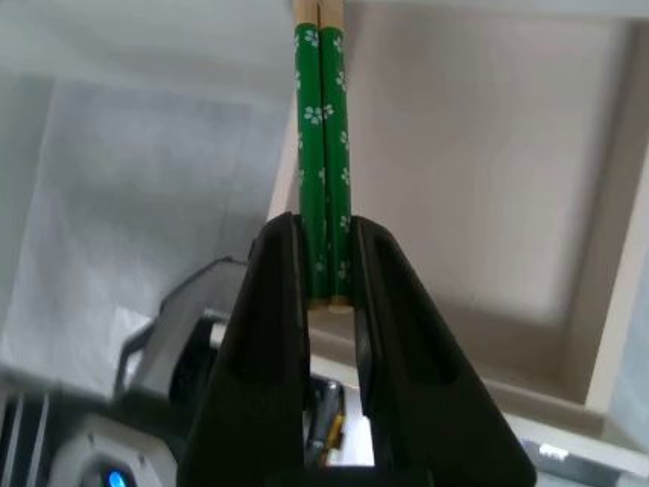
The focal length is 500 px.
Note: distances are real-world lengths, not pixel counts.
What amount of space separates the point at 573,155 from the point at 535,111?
0.070m

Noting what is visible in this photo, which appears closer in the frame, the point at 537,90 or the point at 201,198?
the point at 537,90

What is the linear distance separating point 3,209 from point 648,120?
4.252 ft

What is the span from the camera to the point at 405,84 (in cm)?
65.0

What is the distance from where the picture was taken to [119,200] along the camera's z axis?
117.6 cm

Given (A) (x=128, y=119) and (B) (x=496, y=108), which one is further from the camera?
(A) (x=128, y=119)

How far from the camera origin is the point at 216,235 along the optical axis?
1100mm

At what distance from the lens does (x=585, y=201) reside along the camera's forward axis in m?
0.609

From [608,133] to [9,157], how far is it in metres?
1.226

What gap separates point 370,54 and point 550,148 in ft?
0.825

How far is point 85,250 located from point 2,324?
13.52 inches

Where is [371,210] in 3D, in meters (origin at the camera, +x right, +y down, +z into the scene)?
(0.061, -0.043, 0.675)

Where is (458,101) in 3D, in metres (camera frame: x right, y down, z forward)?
(0.166, -0.178, 0.640)

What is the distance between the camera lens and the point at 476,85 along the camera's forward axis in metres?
0.640

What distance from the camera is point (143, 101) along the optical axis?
116.0cm

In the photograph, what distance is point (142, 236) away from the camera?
45.58 inches

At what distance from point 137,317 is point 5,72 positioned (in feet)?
2.086

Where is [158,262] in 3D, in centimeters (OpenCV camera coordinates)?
(-39.0, 4.5, 114.5)

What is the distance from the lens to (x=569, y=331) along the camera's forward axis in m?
0.592

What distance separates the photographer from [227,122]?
3.606ft

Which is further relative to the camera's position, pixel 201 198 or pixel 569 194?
pixel 201 198
